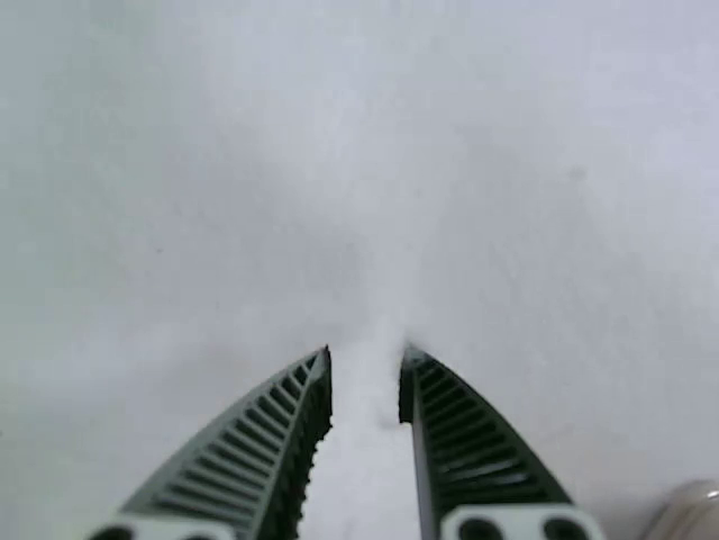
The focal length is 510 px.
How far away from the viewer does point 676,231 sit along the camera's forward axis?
147 mm

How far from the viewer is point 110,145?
141mm

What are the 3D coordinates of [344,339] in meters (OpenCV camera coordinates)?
(-0.001, 0.022, 0.149)

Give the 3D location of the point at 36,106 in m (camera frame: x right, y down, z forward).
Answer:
(-0.086, -0.043, 0.141)

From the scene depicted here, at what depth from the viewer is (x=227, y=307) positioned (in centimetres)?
14.7

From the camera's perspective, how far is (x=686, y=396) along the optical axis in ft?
0.50

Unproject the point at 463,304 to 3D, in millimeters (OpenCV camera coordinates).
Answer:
(34, 12, 148)

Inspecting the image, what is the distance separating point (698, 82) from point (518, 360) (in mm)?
92

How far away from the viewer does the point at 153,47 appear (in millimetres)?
140

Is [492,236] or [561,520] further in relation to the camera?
[492,236]

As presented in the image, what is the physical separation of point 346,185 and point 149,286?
0.06 m

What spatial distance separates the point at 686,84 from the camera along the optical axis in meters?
0.14

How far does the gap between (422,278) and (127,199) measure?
86 mm

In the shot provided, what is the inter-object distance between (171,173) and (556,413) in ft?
0.43

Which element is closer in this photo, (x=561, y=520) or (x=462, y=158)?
(x=561, y=520)

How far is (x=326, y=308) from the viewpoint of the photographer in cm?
14.8

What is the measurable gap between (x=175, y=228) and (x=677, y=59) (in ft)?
0.48

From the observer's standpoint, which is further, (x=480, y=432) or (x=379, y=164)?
(x=379, y=164)

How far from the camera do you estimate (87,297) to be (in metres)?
0.14

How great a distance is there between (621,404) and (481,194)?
74mm

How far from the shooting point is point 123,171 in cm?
14.2
